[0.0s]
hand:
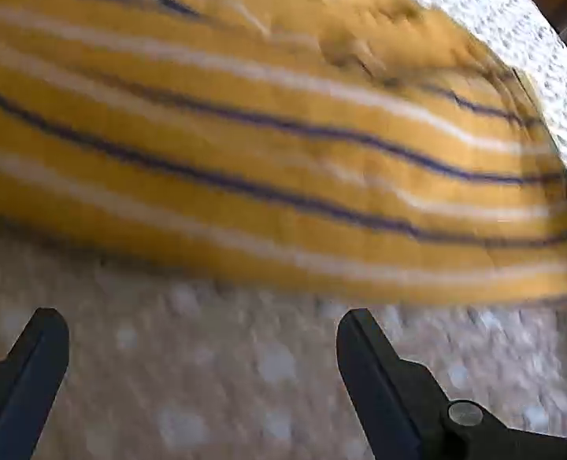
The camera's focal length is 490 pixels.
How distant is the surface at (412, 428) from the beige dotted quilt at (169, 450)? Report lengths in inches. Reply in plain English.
The beige dotted quilt at (169, 450) and the surface at (412, 428) are 3.9 in apart.

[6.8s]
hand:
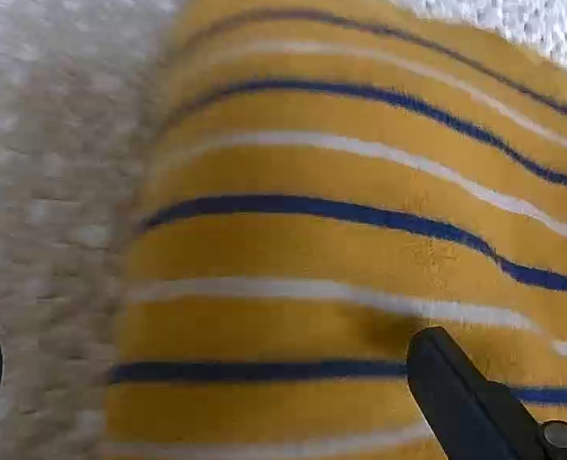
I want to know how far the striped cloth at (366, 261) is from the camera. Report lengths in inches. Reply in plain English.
The depth of the striped cloth at (366, 261) is 4.8 in.

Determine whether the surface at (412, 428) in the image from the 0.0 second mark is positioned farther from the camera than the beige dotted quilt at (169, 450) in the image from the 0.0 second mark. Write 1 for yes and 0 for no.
0

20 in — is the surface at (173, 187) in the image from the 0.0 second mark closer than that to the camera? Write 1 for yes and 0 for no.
1

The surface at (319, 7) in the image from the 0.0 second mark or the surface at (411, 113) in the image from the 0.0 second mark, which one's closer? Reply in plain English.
The nearer to the camera, of the surface at (411, 113) in the image from the 0.0 second mark and the surface at (319, 7) in the image from the 0.0 second mark, is the surface at (411, 113) in the image from the 0.0 second mark.

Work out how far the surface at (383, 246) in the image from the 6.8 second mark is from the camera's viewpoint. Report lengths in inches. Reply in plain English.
Seen from the camera, the surface at (383, 246) in the image from the 6.8 second mark lies at a depth of 4.8 in.

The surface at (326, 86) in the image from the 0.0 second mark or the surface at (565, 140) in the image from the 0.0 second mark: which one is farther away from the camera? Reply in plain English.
Between the surface at (326, 86) in the image from the 0.0 second mark and the surface at (565, 140) in the image from the 0.0 second mark, the one lying at greater depth is the surface at (565, 140) in the image from the 0.0 second mark.

